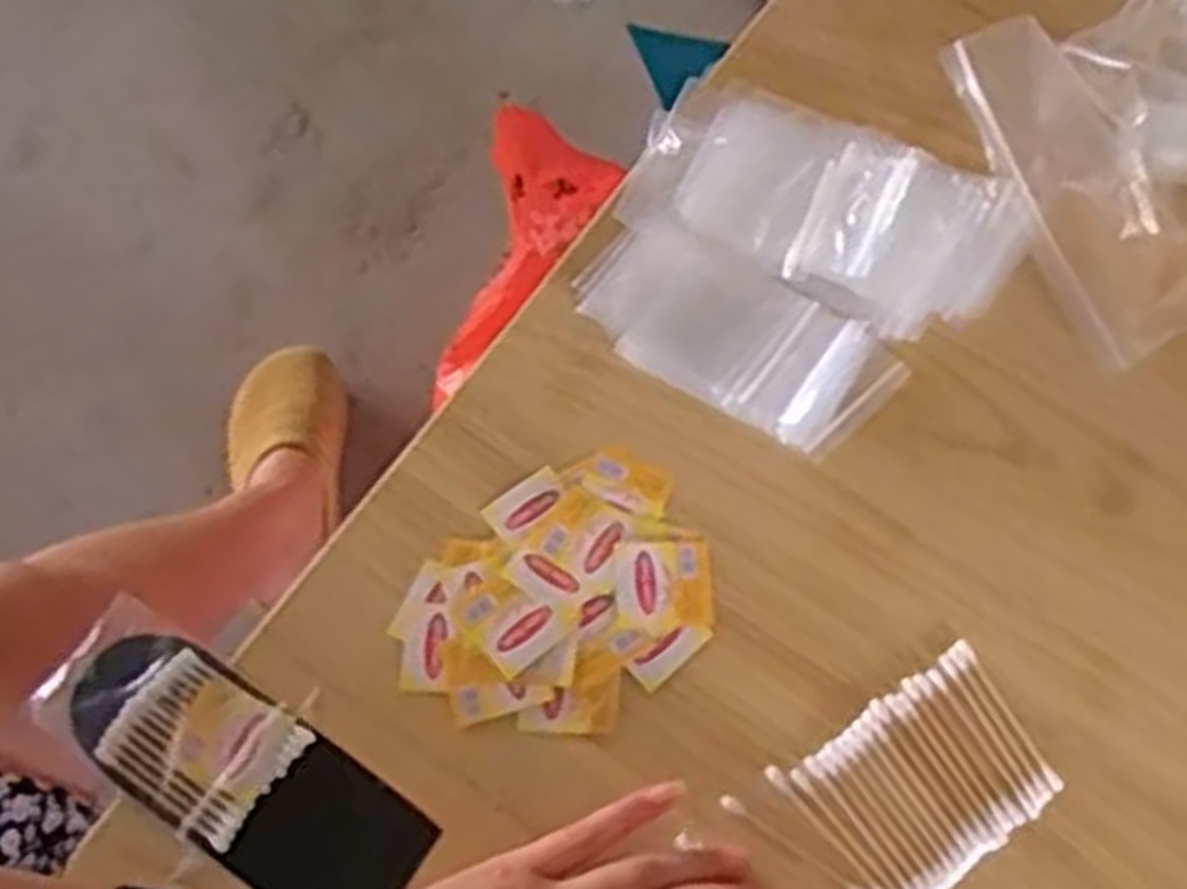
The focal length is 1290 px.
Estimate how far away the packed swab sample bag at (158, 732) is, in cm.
53.9
